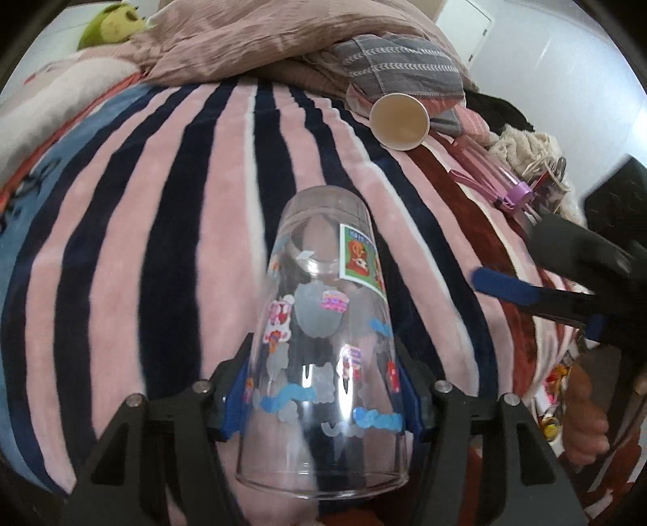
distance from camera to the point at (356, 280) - 9.4 centimeters.
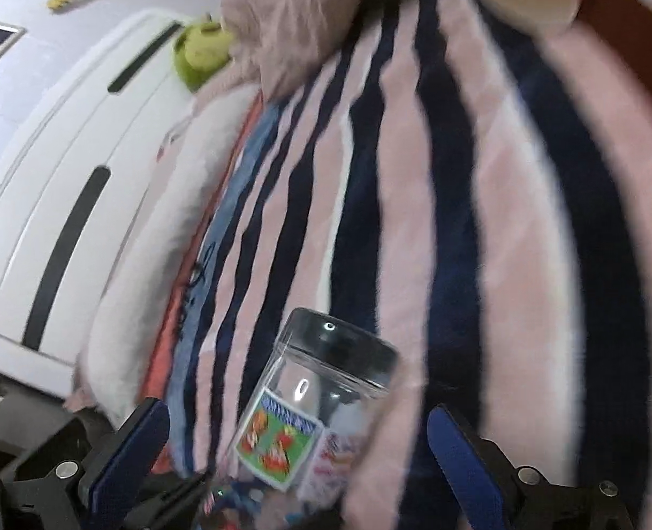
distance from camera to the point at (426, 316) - 14.5 centimeters.
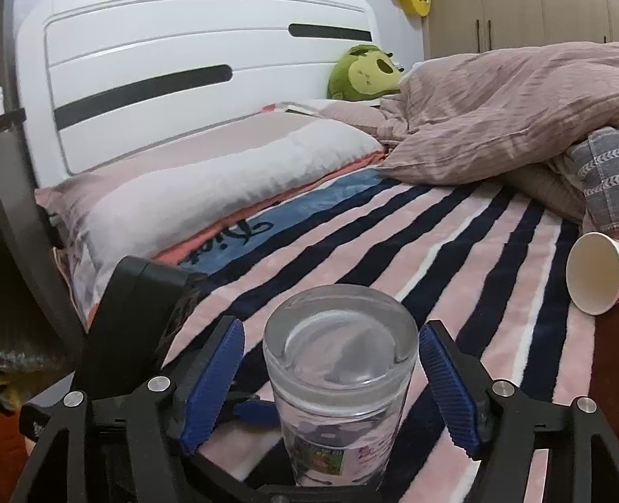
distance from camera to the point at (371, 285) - 32.3 centimeters.
